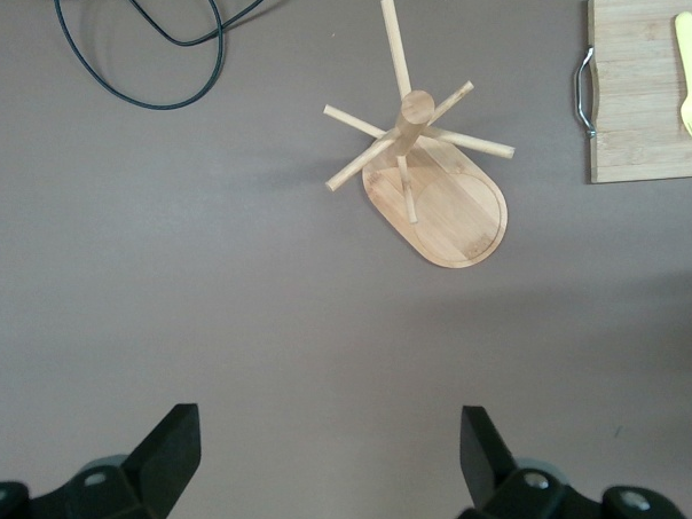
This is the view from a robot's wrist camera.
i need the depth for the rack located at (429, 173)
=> 595 mm.
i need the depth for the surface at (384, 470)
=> 649 mm.
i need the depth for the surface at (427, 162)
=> 594 mm.
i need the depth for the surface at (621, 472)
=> 632 mm.
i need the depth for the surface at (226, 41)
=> 602 mm.
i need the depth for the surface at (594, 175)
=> 583 mm.
